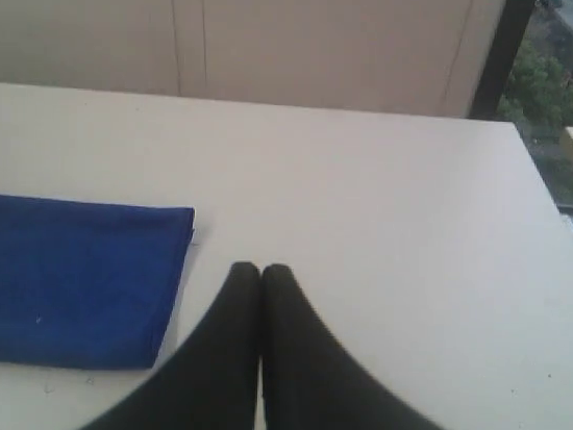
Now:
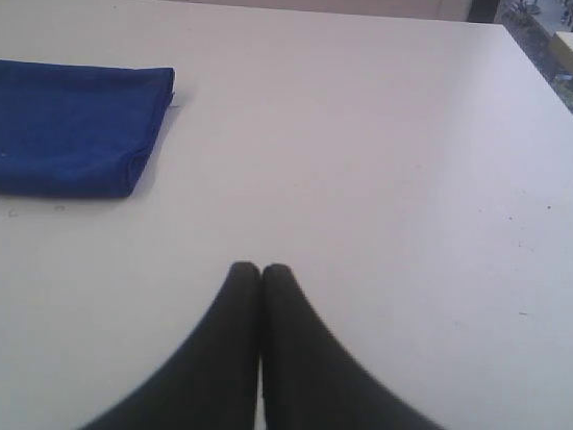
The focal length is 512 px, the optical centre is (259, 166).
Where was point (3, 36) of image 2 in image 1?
[32, 157]
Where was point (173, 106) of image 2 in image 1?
[193, 244]
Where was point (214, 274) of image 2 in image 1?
out of view
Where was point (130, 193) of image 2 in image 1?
[154, 361]
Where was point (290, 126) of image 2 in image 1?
[303, 266]
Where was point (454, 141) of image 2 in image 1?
[461, 282]
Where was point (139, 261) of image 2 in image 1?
out of view
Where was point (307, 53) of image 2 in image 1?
[319, 167]
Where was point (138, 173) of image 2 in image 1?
[161, 336]
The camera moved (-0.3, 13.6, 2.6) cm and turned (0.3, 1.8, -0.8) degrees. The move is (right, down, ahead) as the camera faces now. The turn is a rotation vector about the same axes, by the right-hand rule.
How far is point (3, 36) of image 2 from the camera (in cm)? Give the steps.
In image 1: (32, 157)
Lens distortion: small
With the camera's turn undone = (32, 157) rotated by (-0.3, -1.8, 0.8) degrees = (13, 156)
Disparity in y = 156 - 36 = 120 px
Pixels from centre = 156 - 166 = -10 px
Depth = (focal length * move down - pixels from centre * move ahead) / disparity = (512 * 13.6 - (-10) * 2.6) / 120 = (6963.2 - (-26)) / 120 = 6989.2 / 120 = 58.2 cm
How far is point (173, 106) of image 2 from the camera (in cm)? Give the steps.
In image 1: (193, 244)
Lens distortion: small
With the camera's turn undone = (193, 244) rotated by (-0.3, -1.8, 0.8) degrees = (175, 246)
Disparity in y = 246 - 106 = 140 px
Pixels from centre = 246 - 166 = 80 px
Depth = (focal length * move down - pixels from centre * move ahead) / disparity = (512 * 13.6 - 80 * 2.6) / 140 = (6963.2 - 208) / 140 = 6755.2 / 140 = 48.3 cm
